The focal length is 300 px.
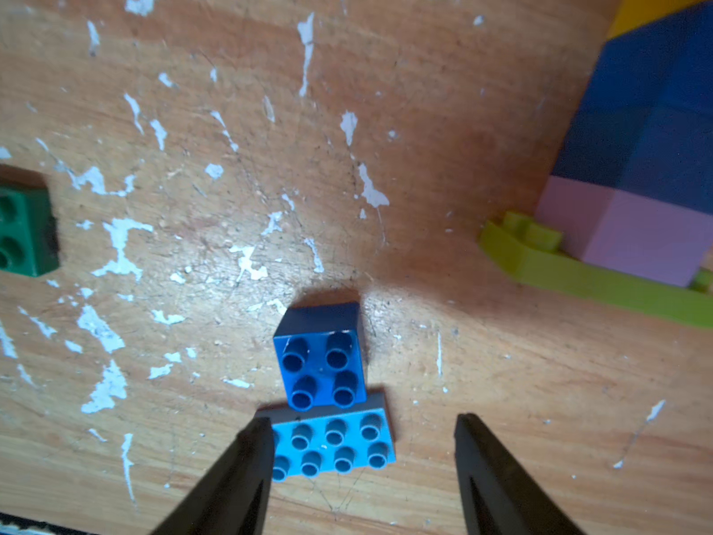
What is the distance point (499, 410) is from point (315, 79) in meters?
0.152

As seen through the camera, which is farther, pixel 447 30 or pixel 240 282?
pixel 240 282

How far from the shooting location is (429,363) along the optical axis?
13.5cm

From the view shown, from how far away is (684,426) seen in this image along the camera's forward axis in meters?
0.139

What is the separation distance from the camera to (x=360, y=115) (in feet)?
0.332

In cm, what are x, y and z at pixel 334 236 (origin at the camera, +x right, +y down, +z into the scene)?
(-0.8, -1.2, 11.7)

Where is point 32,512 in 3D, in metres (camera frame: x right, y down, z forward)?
(-0.196, 0.139, 0.190)

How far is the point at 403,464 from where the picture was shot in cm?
15.8

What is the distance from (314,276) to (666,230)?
0.111 metres

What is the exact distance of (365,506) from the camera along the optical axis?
17.1 centimetres

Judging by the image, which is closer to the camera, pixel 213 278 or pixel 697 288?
pixel 697 288

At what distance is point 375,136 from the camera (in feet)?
0.339

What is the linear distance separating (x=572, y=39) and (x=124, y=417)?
0.240 m

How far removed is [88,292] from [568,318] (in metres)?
0.205

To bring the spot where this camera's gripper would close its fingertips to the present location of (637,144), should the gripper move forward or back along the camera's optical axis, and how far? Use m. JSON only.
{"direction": "back", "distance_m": 0.024}

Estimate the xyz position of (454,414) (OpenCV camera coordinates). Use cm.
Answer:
(4.7, 6.5, 14.4)

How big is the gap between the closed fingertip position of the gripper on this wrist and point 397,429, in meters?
0.062

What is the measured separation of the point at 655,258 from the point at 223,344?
158 mm

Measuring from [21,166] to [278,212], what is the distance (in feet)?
0.322

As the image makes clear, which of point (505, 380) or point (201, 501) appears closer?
point (201, 501)

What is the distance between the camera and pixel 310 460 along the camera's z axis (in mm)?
142

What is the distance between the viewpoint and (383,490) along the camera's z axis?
6.54 inches

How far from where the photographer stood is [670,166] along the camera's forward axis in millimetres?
73

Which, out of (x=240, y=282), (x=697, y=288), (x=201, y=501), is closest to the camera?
(x=201, y=501)

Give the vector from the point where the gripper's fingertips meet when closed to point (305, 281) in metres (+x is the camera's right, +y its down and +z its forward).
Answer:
(-0.024, -0.043, 0.028)

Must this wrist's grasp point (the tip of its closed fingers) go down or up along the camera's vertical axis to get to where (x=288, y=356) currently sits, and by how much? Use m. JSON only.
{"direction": "up", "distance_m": 0.018}

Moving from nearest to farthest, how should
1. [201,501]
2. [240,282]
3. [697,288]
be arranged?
[201,501]
[697,288]
[240,282]
